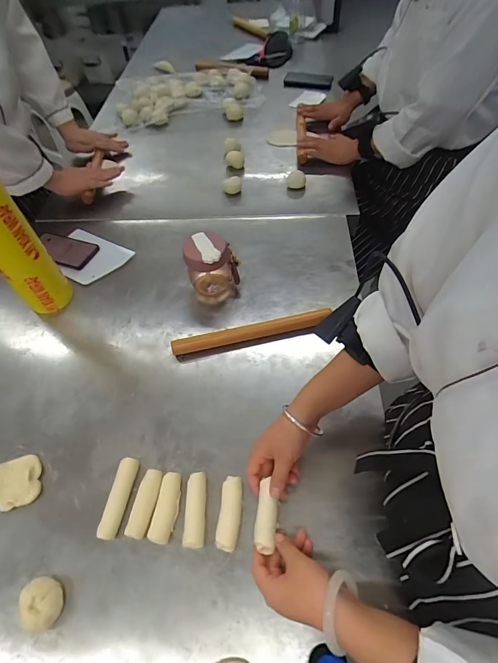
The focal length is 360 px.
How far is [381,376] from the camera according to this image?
434 millimetres

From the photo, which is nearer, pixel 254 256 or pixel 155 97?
pixel 254 256

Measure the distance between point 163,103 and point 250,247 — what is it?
651 mm

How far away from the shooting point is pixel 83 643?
422 millimetres

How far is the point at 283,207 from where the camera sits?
0.87 metres

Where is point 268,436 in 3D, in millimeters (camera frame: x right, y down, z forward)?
(25, 135, 459)

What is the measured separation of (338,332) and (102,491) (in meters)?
0.40

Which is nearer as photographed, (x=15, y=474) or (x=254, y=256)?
(x=15, y=474)

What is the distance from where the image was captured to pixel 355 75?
104.0cm

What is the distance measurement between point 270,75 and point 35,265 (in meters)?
1.16

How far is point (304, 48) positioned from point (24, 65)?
3.728 ft

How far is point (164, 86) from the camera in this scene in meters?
1.12

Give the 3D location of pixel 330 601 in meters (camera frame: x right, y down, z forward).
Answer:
(0.081, 0.267, 0.354)

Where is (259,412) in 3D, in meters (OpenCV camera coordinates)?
(0.017, 0.133, 0.591)

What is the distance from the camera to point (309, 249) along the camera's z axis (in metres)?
0.76

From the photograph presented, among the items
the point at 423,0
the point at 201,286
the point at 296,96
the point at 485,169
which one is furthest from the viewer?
the point at 296,96

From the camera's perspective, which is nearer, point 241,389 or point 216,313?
point 241,389

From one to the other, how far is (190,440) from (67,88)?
7.366ft

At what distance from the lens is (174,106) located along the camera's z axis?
1.08m

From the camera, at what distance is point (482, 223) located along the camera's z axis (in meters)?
0.27

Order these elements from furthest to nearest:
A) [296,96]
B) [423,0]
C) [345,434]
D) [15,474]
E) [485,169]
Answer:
1. [296,96]
2. [423,0]
3. [345,434]
4. [15,474]
5. [485,169]

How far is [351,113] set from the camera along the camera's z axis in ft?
3.57

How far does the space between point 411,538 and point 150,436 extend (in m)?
0.37
